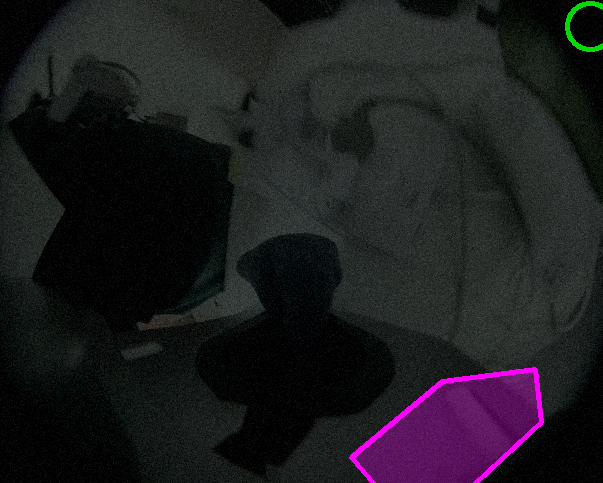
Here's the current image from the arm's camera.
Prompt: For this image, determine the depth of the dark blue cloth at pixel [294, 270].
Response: 78 millimetres

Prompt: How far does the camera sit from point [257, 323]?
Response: 72 millimetres

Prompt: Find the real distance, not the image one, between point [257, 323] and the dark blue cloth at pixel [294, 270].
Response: 37 millimetres

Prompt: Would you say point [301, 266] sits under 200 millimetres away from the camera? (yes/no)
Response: yes

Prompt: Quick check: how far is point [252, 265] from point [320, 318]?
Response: 52 millimetres

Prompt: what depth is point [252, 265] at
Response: 87 millimetres

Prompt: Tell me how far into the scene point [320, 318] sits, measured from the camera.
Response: 72 millimetres

